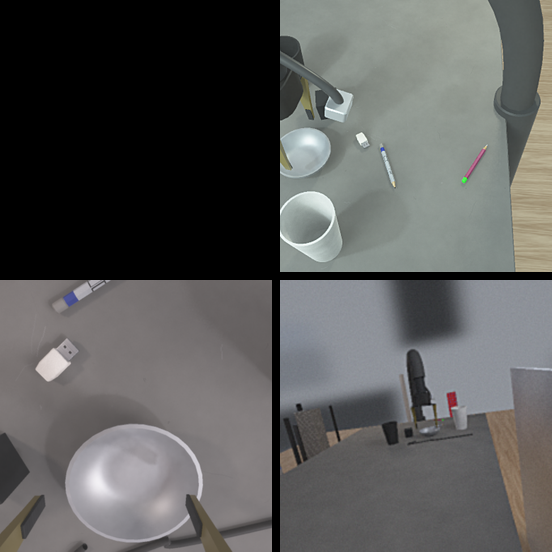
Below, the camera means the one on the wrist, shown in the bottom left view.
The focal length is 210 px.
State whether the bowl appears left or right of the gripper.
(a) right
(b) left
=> a
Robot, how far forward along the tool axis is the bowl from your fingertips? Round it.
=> 4 cm.
